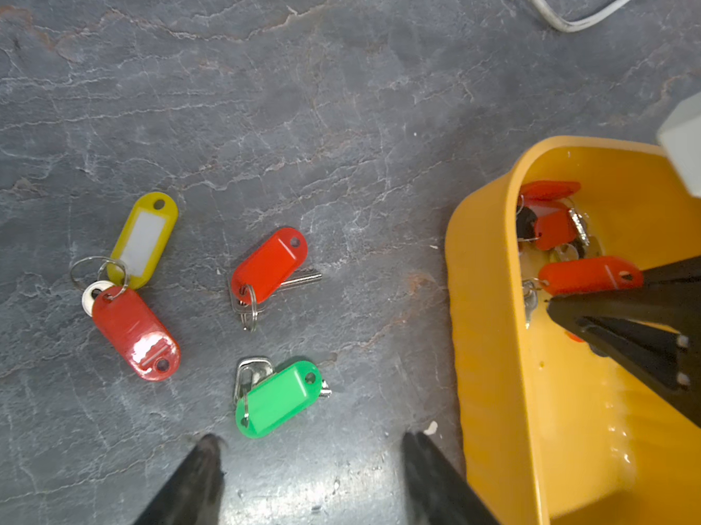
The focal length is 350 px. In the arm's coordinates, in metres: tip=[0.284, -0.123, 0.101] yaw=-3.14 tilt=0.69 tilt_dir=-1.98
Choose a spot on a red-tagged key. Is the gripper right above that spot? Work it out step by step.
Red-tagged key: pixel (275, 261)
Going straight down, the gripper lands at: (256, 380)
Error right in the image ≈ 0.008 m
Error up in the image ≈ 0.059 m
Image right, in the arm's axes = (cos(yaw), sin(yaw)) = (cos(-3.14), sin(-3.14)) = (-1.000, -0.002)
Image up, in the arm's axes = (-sin(yaw), cos(yaw)) = (0.002, -1.000)
Move = error right · image right + error up · image up = 0.008 · (-1.000, -0.002) + 0.059 · (0.002, -1.000) = (-0.008, -0.059) m
Target = tip + move = (0.284, -0.123) + (-0.008, -0.059) = (0.276, -0.182) m
Distance to move = √((-0.008)² + (-0.059)²) = 0.060 m
Lined up (within 0.02 m)? 0.060 ≥ 0.02, so no
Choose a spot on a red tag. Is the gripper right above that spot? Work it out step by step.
Red tag: pixel (129, 323)
Going straight down, the gripper lands at: (256, 380)
Error right in the image ≈ -0.062 m
Error up in the image ≈ 0.028 m
Image right, in the arm's axes = (cos(yaw), sin(yaw)) = (cos(-3.14), sin(-3.14)) = (-1.000, -0.002)
Image up, in the arm's axes = (-sin(yaw), cos(yaw)) = (0.002, -1.000)
Move = error right · image right + error up · image up = -0.062 · (-1.000, -0.002) + 0.028 · (0.002, -1.000) = (0.062, -0.028) m
Target = tip + move = (0.284, -0.123) + (0.062, -0.028) = (0.346, -0.151) m
Distance to move = √(0.062² + (-0.028)²) = 0.068 m
Lined up (within 0.02 m)? 0.068 ≥ 0.02, so no
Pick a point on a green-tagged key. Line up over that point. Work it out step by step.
Green-tagged key: pixel (271, 395)
Going straight down, the gripper lands at: (256, 380)
Error right in the image ≈ 0.008 m
Error up in the image ≈ -0.007 m
Image right, in the arm's axes = (cos(yaw), sin(yaw)) = (cos(-3.14), sin(-3.14)) = (-1.000, -0.002)
Image up, in the arm's axes = (-sin(yaw), cos(yaw)) = (0.002, -1.000)
Move = error right · image right + error up · image up = 0.008 · (-1.000, -0.002) + (-0.007) · (0.002, -1.000) = (-0.008, 0.007) m
Target = tip + move = (0.284, -0.123) + (-0.008, 0.007) = (0.276, -0.116) m
Distance to move = √((-0.008)² + 0.007²) = 0.011 m
Lined up before the move (within 0.02 m)? 0.011 < 0.02, so yes
